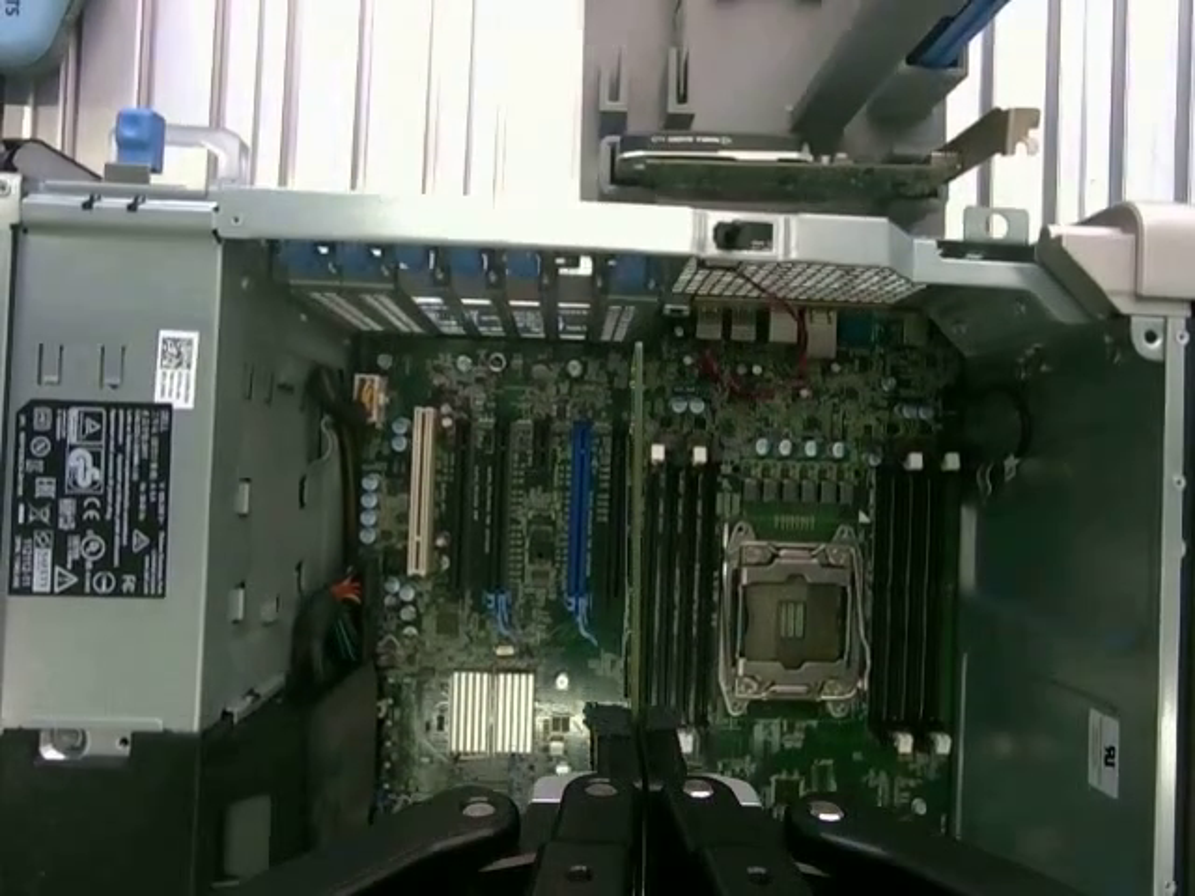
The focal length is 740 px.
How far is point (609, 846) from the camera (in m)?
0.089
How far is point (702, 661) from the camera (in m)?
0.389
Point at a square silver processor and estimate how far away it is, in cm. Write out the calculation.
Position in the image: (790, 626)
Edge pixels: (792, 544), (792, 699)
Apparent size = 699 - 544 = 155 px
Real size ≈ 8.2 cm
Depth = focal length * real size / apparent size = 740 * 8.2 / 155 = 39.1 cm
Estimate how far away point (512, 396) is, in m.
0.390
